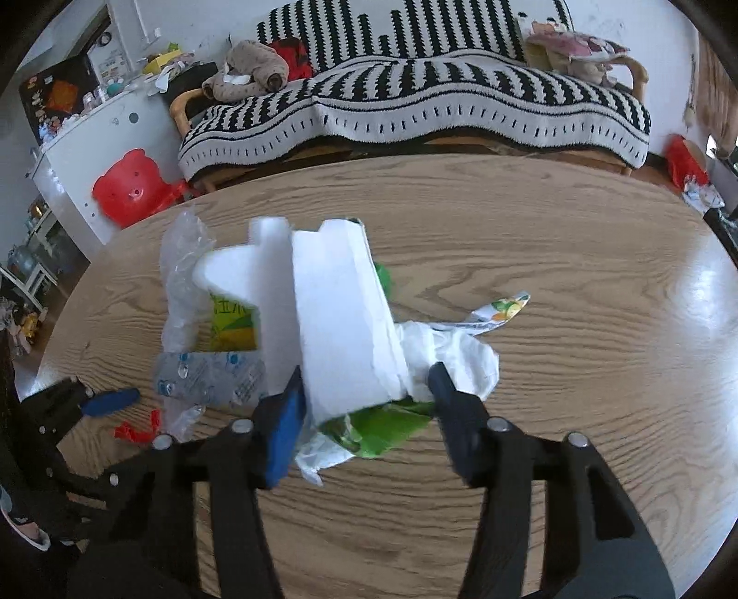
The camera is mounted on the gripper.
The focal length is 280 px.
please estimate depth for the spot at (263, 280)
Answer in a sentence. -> From the look of it, the spot at (263, 280) is 5.4 inches from the camera.
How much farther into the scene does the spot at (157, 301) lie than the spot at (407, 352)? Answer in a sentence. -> The additional distance from the camera to the spot at (157, 301), beyond the spot at (407, 352), is 5.0 inches.
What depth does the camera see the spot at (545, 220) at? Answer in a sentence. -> The range from the camera to the spot at (545, 220) is 8.1 inches.
